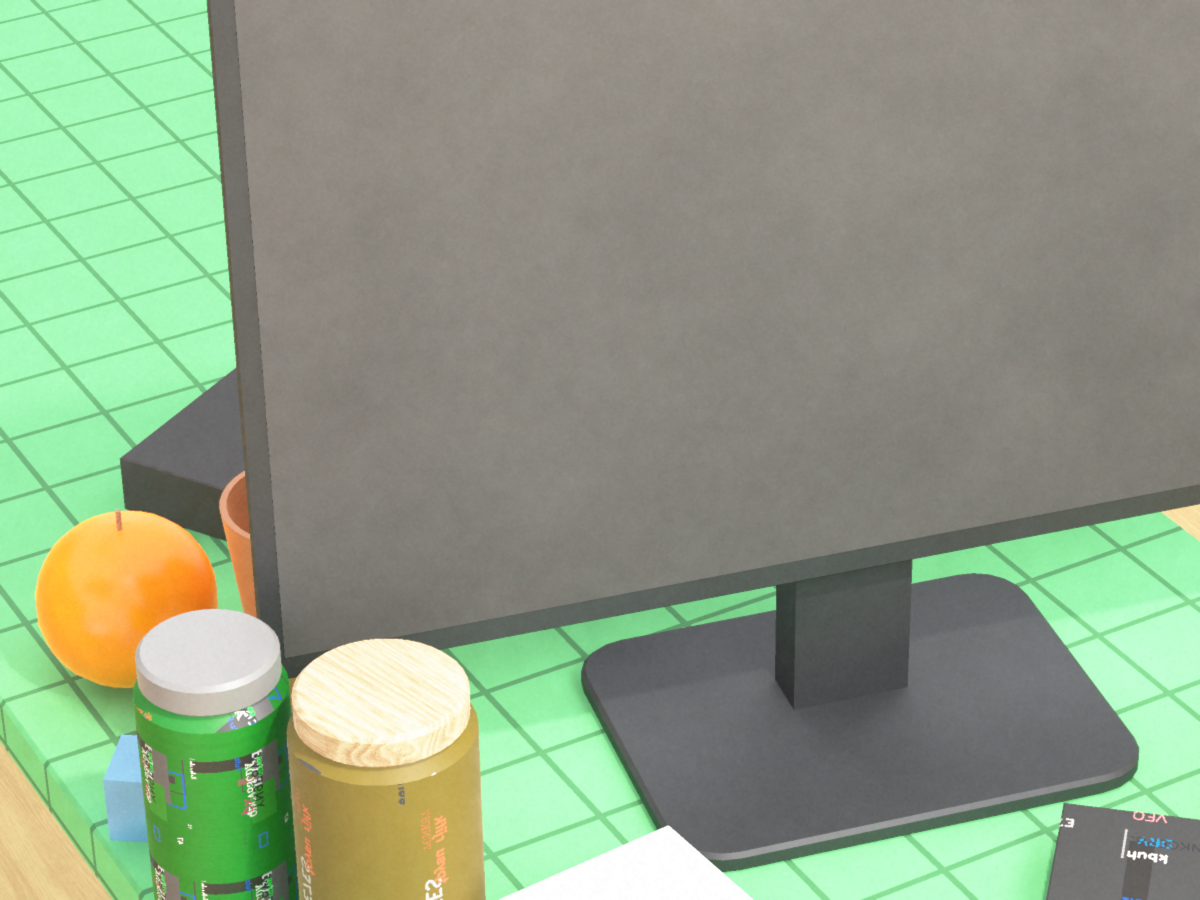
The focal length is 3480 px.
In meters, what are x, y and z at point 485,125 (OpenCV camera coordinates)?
(-0.045, -0.126, 1.355)

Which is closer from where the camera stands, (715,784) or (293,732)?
(293,732)

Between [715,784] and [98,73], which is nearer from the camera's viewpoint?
[715,784]

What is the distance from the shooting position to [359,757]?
1.356m

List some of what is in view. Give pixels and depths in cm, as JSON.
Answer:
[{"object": "jar", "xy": [215, 758], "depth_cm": 139.6}]

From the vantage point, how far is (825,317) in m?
1.450

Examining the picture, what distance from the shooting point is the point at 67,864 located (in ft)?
8.727

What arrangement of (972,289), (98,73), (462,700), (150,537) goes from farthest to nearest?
(98,73) > (150,537) > (972,289) > (462,700)

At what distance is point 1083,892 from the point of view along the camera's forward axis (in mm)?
1422

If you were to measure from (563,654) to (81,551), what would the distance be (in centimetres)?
22.9

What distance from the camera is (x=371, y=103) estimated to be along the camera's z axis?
1.335 metres

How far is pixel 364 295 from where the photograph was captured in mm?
1377

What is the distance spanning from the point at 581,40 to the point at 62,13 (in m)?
0.959

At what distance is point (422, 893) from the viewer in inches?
54.74

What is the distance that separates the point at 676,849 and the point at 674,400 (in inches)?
7.33

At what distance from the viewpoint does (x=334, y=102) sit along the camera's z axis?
4.364 feet

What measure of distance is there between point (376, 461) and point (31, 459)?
0.410 metres

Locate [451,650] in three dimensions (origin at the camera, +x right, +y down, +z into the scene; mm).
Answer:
(-69, 94, 1627)
